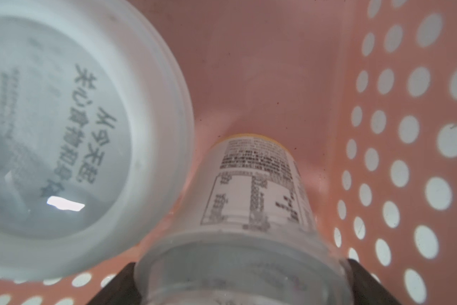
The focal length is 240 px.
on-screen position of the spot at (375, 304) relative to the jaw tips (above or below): below
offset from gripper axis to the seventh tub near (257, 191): 0.8 centimeters right, 3.1 centimeters up
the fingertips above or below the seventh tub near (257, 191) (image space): below
